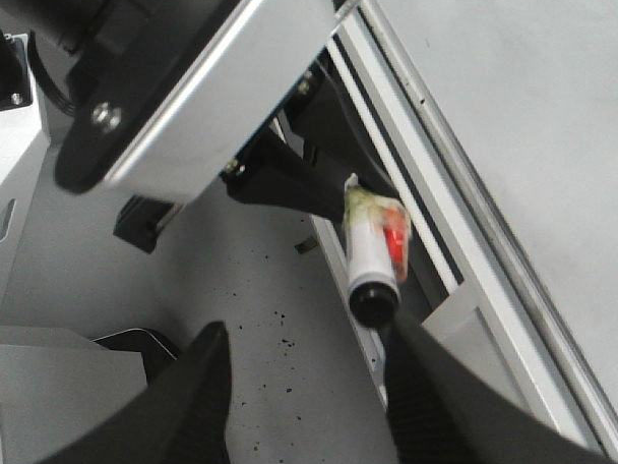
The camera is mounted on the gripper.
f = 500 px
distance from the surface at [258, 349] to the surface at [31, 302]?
20.1 in.
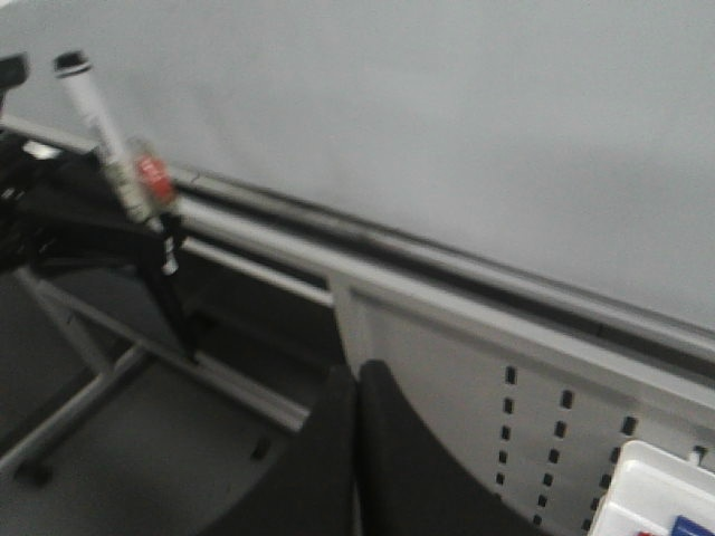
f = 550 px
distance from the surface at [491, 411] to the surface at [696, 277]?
8.7 in.
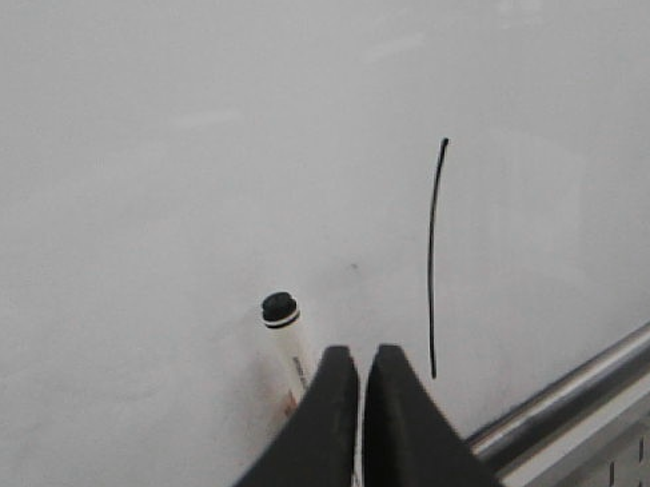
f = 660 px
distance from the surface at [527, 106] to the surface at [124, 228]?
8.8 in.
